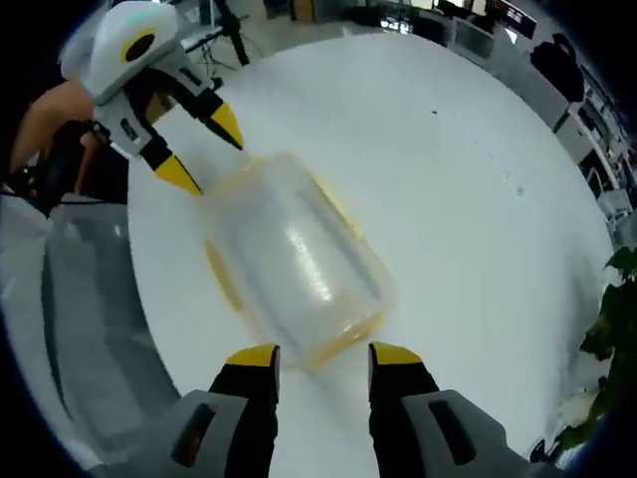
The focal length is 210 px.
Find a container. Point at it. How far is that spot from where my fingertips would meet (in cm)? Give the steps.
Where the fingertips would meet: at (339, 330), depth: about 12.8 cm
Container: at (294, 261), depth: about 22.5 cm
Ahead = object depth - fingertip depth = 22.5 - 12.8 = 9.7 cm
Right of the fingertips: about -4.1 cm
Down from the fingertips: about -3.7 cm
Straight-line distance = sqrt(ahead^2 + right^2 + down^2) = sqrt(9.7^2 + (-4.1)^2 + (-3.7)^2) = 11.2 cm
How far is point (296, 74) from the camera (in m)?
0.36
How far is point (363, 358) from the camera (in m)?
0.19
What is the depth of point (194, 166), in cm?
28.7
